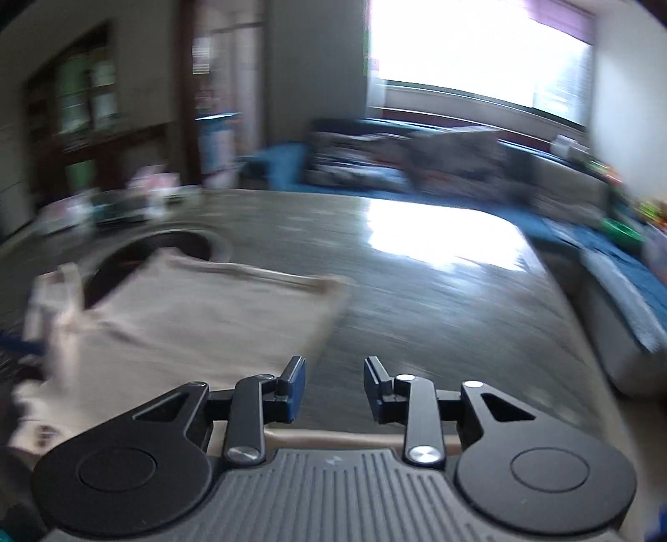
<question>How much distance separates the camera from the spot at (124, 205)? Roughly is fine. Answer in a sentence.</question>
<answer>It's about 547 mm away.</answer>
<question>How far apart, point to point, are the spot at (322, 375) and the spot at (134, 108)? Roughly is fine. Tell me briefly.</question>
<answer>Roughly 3059 mm.</answer>
<question>Could you check if the spot at (308, 160) is closer to the camera than 1000 mm?</question>
<answer>no</answer>
<question>Range to the spot at (378, 248)? Roughly is fine. Answer in a sentence.</question>
<answer>It's 437 mm away.</answer>
<question>Quick one: depth of the spot at (134, 108)? Roughly is fine. Tell me briefly.</question>
<answer>Close to 2001 mm.</answer>
